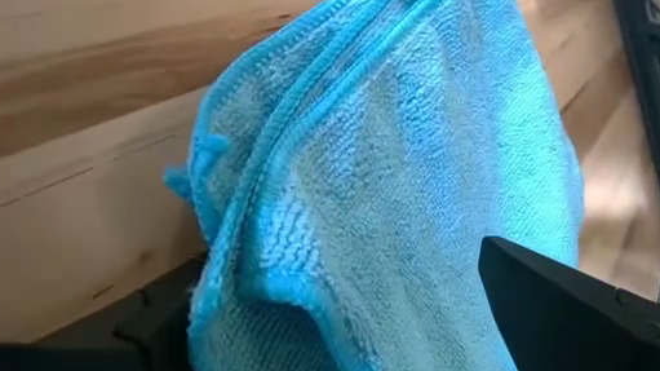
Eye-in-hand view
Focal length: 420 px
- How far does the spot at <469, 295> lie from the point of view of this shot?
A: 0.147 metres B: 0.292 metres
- A
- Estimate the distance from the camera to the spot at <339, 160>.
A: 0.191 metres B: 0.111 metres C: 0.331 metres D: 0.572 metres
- B
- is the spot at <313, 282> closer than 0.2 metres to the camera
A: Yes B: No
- A
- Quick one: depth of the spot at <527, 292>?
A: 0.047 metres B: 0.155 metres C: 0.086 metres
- C
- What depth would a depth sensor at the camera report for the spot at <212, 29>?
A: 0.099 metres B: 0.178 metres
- A
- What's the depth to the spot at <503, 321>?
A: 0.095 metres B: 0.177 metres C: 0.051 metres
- A
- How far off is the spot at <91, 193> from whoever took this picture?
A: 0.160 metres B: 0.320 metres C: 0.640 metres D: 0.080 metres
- D
